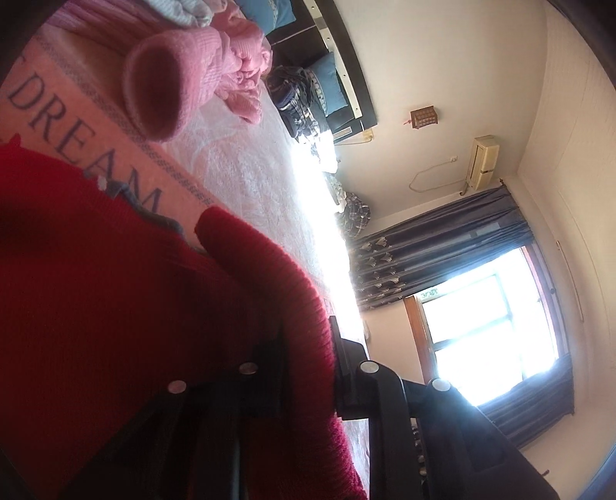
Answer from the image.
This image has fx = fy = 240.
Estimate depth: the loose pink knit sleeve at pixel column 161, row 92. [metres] 0.15 m
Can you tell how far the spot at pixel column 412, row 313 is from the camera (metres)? 2.49 m
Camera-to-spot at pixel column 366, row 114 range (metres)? 1.56 m
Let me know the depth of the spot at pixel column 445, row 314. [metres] 2.39 m
